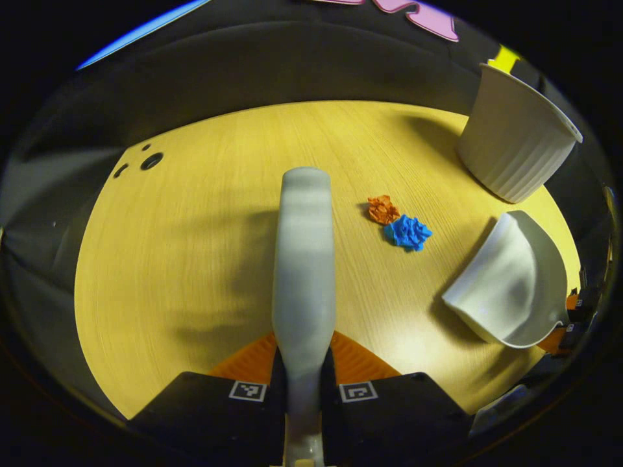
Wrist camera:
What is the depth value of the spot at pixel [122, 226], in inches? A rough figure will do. 9
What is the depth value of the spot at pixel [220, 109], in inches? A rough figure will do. 13
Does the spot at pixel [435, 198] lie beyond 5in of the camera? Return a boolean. true
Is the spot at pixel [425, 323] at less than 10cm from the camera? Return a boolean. false
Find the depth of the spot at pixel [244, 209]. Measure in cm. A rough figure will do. 23
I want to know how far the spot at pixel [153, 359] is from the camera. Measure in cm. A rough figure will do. 14
